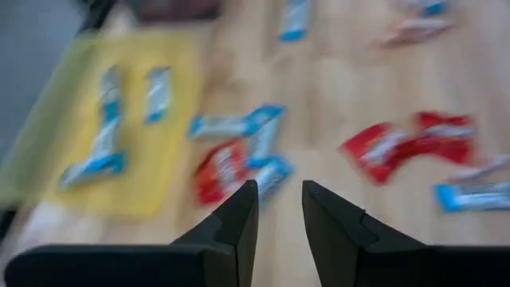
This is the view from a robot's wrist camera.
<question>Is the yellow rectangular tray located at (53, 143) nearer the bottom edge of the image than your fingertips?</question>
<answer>No.</answer>
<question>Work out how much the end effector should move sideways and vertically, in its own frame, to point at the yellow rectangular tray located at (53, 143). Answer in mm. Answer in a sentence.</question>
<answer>Aligning the claw with the yellow rectangular tray located at (53, 143) in gripper coordinates takes 309 mm to the left and 70 mm down.</answer>
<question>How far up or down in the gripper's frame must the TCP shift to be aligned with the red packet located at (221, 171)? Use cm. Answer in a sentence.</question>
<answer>For the arm to point straight at the red packet located at (221, 171), its up/down shift in the gripper's own frame is 9.1 cm down.</answer>
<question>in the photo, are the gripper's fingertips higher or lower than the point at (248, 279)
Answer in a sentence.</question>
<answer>In the photo, the gripper's fingertips appear higher than the point at (248, 279).</answer>
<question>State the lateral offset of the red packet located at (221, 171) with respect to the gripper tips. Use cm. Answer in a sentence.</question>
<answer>Seen from the wrist camera, the red packet located at (221, 171) is offset from the fingertips by 5.7 cm to the left.</answer>
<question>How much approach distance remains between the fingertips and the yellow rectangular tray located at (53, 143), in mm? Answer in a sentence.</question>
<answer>Ignoring sideways offset, the yellow rectangular tray located at (53, 143) is ahead of the fingertips along the approach axis by 255 mm.</answer>
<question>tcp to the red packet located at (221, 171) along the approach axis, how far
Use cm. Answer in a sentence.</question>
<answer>For the fingertips to be even with the red packet located at (221, 171), the arm must advance 20.9 cm.</answer>
